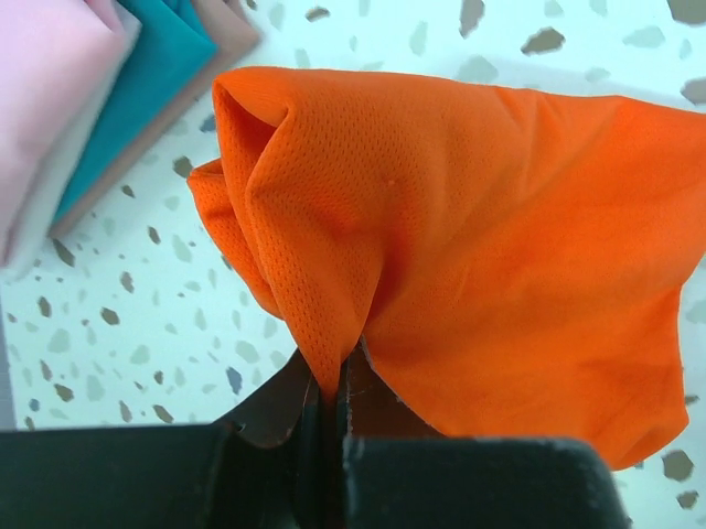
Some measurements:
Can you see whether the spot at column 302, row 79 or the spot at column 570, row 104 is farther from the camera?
spot at column 570, row 104
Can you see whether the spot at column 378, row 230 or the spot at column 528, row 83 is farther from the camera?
spot at column 528, row 83
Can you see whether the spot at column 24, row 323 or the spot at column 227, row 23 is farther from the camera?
spot at column 24, row 323
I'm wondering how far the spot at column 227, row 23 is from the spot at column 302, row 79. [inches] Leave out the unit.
7.3
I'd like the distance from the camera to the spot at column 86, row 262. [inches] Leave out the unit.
13.7
